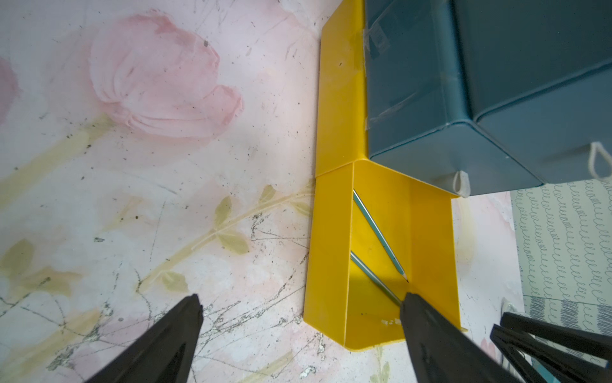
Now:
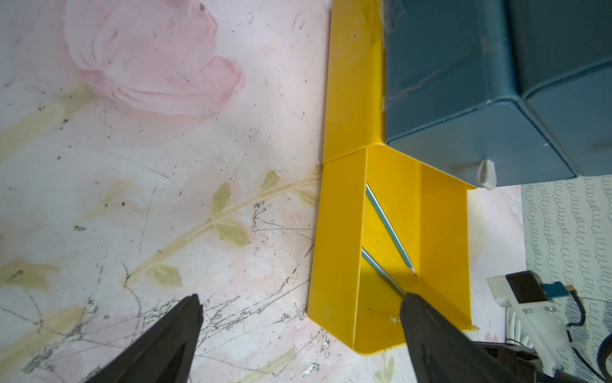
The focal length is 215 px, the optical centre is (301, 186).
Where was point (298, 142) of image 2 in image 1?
[292, 158]
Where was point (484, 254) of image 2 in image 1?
[476, 260]
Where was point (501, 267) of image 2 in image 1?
[494, 273]
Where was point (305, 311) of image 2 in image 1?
[301, 316]
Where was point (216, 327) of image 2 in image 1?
[219, 330]
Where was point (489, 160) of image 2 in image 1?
[462, 171]
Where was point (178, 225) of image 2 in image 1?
[184, 236]
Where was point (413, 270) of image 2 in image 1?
[405, 276]
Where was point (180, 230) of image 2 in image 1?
[186, 241]
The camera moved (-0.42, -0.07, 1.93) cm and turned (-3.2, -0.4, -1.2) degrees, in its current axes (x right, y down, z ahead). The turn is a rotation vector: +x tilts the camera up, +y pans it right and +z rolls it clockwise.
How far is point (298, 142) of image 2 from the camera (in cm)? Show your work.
Same point in image 1: (292, 158)
Lens distortion: small
Without the rotation = (292, 158) rotated by (3.2, 0.4, 1.2) degrees = (294, 146)
Shift in x = 294 − 298 = -4 px, too small to triangulate
Depth by eye ≈ 21.8 cm
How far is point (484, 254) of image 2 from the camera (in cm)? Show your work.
Same point in image 1: (476, 260)
Lens distortion: small
Without the rotation = (476, 260) rotated by (3.2, 0.4, 1.2) degrees = (474, 251)
Shift in x = 474 − 484 = -10 px
Pixels from centre = 474 − 301 = 173 px
Depth = (focal length × move right − pixels from centre × move ahead) / shift = (215 × (-0.42) − 173 × 1.93) / (-10) = (-90.3 − 333.89) / (-10) = -424.19 / (-10) = 42.4 cm
